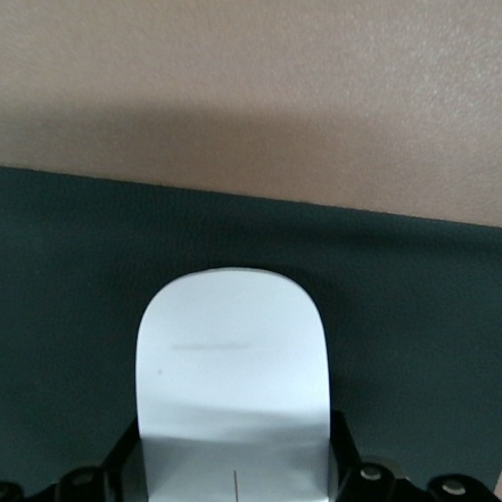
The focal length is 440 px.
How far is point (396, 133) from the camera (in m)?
0.127
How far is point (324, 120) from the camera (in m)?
0.127
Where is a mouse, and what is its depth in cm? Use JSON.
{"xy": [232, 385], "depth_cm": 13.9}
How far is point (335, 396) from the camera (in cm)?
15.9
